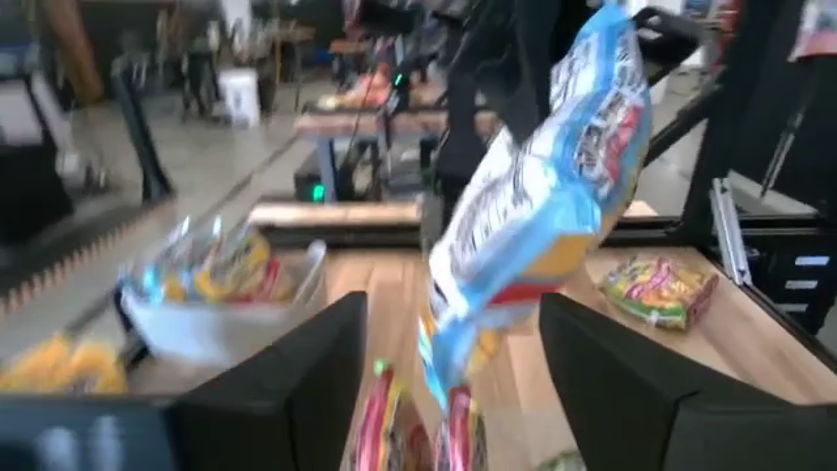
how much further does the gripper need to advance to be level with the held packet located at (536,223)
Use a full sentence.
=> Depth-wise, along the approach, the held packet located at (536,223) lies in front of the fingers by 2.0 centimetres.
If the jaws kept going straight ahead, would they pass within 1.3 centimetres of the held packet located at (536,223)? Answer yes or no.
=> no
